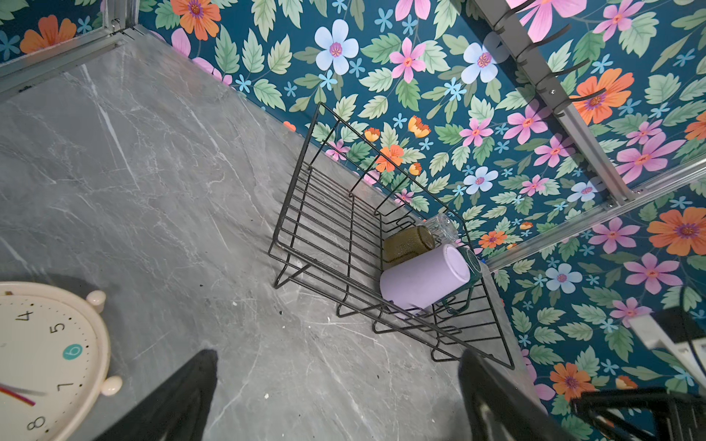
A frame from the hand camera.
**Question:** If I exchange the positions of the lilac tumbler and the cream round alarm clock, which way does the cream round alarm clock travel in this photo, left or right?
**Answer:** Right.

**Question:** A pointer held at the cream round alarm clock should indicate the lilac tumbler. Which way in the image does it aim horizontally, right or left?
**Answer:** Right.

**Question:** If the two objects were slid sideways until they lined up along the camera's line of sight, which would be blocked from view, the cream round alarm clock or the lilac tumbler?
**Answer:** The lilac tumbler.

**Question:** Does the lilac tumbler fail to be farther from the lens than the cream round alarm clock?
**Answer:** No.

